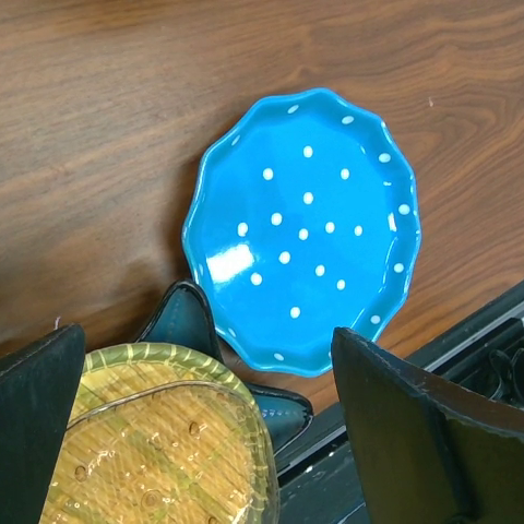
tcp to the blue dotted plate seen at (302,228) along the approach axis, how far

roughly 14.2cm

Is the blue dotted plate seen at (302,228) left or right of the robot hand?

right

